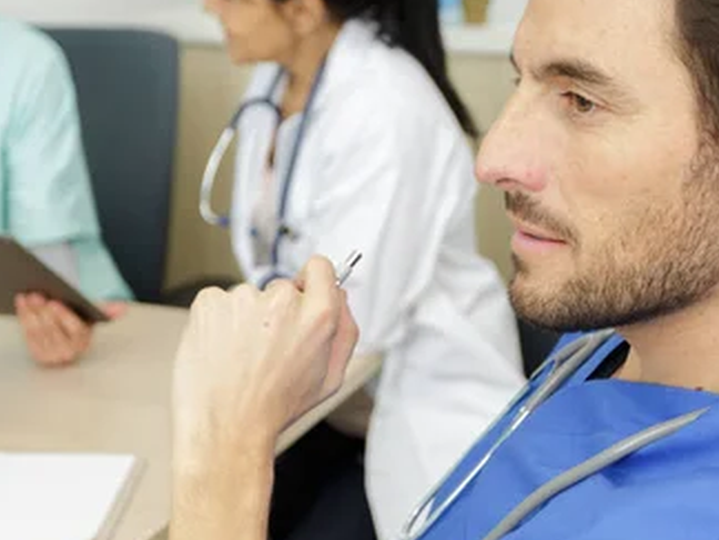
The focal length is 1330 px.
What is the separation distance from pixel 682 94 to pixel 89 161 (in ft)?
5.28

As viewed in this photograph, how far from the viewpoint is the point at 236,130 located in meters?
2.36

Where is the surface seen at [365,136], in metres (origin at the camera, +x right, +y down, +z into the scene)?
(0.01, -0.19, 1.85)

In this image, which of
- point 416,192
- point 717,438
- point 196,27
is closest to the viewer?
point 717,438

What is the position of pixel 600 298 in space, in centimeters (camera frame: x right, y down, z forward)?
(17, 2, 92)

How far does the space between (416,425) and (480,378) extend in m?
0.12

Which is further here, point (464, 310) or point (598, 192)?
point (464, 310)

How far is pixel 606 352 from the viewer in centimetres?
110

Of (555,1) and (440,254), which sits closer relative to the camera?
(555,1)

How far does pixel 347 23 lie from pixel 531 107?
1.13 meters

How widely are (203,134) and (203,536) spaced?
2003 millimetres

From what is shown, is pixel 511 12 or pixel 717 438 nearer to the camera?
pixel 717 438

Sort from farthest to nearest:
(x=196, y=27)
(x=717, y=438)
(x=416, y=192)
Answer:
(x=196, y=27)
(x=416, y=192)
(x=717, y=438)

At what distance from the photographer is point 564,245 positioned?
936 millimetres

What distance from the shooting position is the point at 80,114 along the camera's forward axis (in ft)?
7.60

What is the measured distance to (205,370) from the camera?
92cm

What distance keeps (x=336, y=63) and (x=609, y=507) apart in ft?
4.05

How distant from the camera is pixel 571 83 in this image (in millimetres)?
911

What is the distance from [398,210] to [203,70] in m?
1.11

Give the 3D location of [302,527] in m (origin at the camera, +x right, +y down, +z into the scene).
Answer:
(-0.08, 0.35, 1.79)

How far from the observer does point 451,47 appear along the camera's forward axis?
271 centimetres

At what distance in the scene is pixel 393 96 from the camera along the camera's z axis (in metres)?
1.88

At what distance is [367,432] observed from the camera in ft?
6.33
